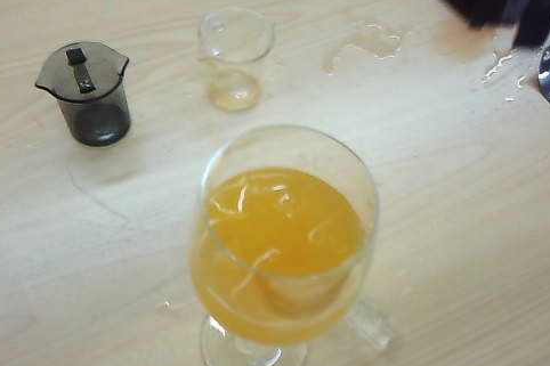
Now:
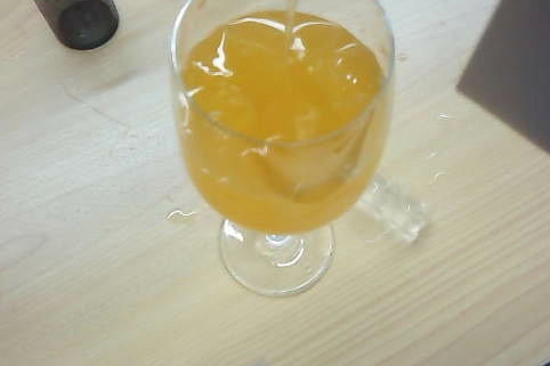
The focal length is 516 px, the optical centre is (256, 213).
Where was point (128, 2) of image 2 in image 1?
[140, 109]
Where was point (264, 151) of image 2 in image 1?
moved
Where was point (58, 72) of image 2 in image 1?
[68, 163]
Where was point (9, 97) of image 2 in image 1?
[19, 182]
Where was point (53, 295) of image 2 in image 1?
out of view
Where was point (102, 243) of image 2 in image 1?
[89, 328]
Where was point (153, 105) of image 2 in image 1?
[153, 202]
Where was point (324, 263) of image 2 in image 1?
out of view
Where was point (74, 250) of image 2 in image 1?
[61, 333]
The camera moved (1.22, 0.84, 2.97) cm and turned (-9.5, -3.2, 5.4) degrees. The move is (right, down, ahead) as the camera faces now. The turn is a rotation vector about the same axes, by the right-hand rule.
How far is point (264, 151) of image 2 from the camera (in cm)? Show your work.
In image 1: it moved, so can't triangulate
Estimated depth ≈ 15.4 cm
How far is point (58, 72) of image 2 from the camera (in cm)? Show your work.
In image 1: (68, 163)
Lens distortion: small
With the camera's turn undone = (68, 163) rotated by (9.5, 3.2, -5.4) degrees = (87, 93)
Parallax in x = 87 - 58 = 29 px
Pixels from centre = 87 - 256 = -169 px
Depth = (focal length × move right - pixels from centre × move ahead) / parallax = (516 × 1.22 - (-169) × 2.97) / 29 = (629.52 - (-501.93)) / 29 = 1131.45 / 29 = 39.0 cm
